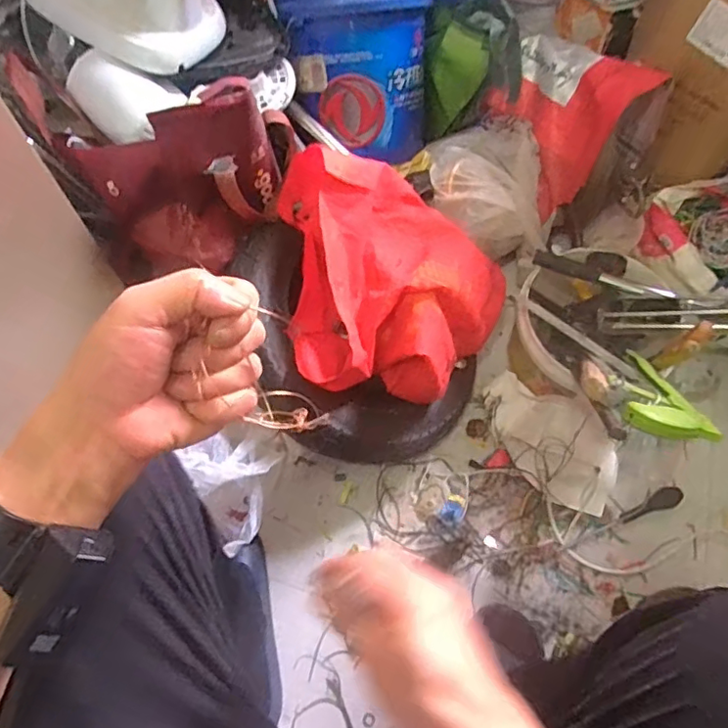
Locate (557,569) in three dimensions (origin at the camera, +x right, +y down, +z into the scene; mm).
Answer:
(276, 294, 812)

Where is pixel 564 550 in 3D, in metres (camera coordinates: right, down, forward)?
(0.288, 0.268, 0.818)

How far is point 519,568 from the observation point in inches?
32.02

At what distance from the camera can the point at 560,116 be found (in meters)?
0.914

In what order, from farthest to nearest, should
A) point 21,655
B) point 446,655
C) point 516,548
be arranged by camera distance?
point 516,548, point 446,655, point 21,655

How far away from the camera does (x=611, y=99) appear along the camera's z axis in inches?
32.85

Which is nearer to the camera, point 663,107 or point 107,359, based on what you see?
point 107,359

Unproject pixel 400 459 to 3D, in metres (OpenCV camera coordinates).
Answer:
(0.048, 0.126, 0.749)

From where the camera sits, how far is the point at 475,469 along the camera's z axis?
869 mm

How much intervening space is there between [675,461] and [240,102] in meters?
0.800

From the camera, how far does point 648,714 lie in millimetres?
377

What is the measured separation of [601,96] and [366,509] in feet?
2.308

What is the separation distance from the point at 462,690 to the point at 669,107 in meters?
0.918

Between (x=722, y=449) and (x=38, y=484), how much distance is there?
939 millimetres

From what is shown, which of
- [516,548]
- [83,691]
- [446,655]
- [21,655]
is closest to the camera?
[21,655]

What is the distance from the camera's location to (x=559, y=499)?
2.731 ft

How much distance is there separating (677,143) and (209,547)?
2.971 feet

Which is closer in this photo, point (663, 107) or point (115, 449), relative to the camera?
point (115, 449)

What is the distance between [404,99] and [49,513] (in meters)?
0.817

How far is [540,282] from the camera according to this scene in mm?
957

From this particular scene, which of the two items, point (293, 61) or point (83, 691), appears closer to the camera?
point (83, 691)

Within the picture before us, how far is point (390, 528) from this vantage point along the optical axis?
83.0 cm

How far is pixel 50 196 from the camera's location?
1.989 ft
